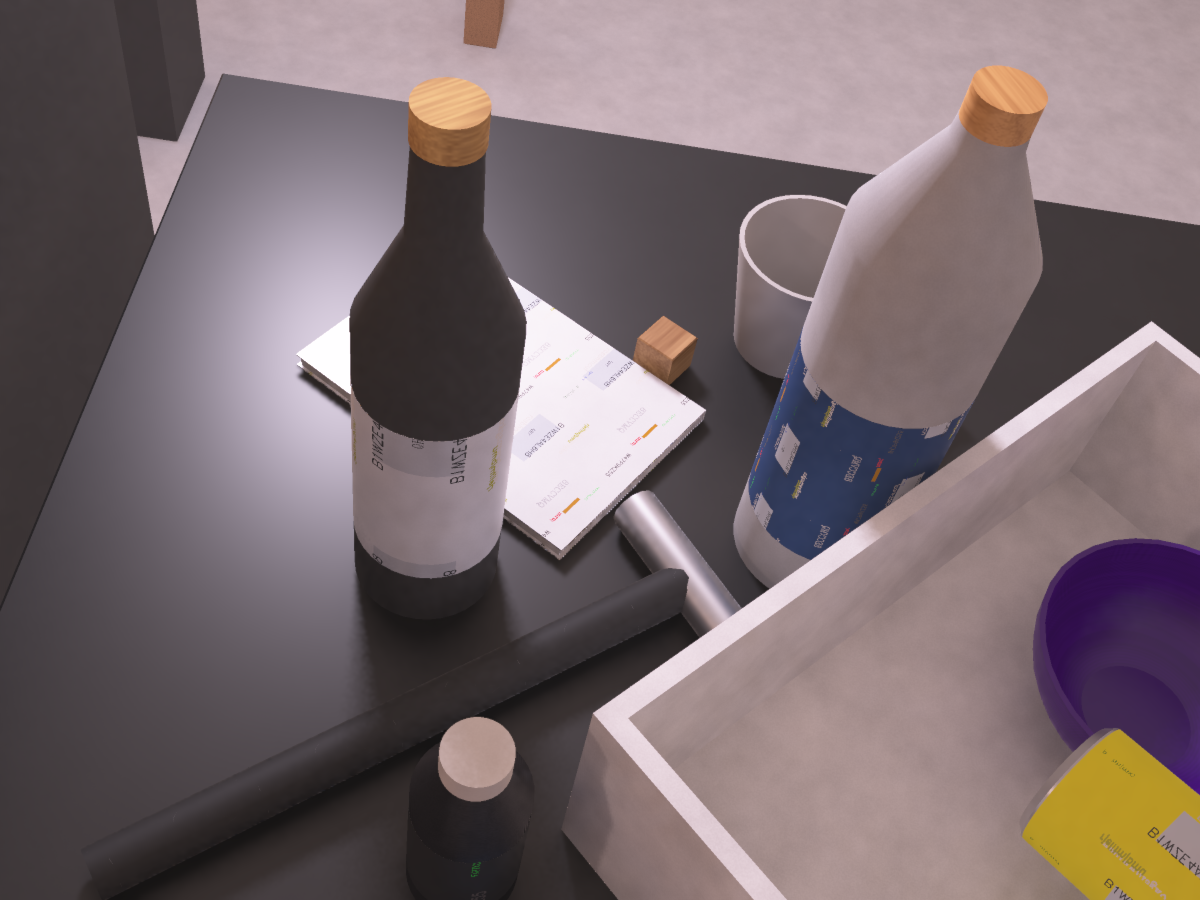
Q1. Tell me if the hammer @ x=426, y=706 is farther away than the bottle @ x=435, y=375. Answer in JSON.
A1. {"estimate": true}

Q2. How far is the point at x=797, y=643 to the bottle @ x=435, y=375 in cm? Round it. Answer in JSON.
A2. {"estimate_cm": 23}

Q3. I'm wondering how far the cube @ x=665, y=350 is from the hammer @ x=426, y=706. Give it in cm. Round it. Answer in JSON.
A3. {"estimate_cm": 27}

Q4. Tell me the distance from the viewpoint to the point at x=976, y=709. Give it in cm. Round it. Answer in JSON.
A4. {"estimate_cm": 71}

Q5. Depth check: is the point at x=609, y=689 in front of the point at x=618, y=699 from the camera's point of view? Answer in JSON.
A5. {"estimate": false}

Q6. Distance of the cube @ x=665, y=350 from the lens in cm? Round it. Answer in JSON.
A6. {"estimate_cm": 81}

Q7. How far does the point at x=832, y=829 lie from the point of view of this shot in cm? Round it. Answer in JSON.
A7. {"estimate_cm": 66}

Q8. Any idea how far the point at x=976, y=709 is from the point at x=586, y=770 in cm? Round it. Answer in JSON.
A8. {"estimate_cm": 24}

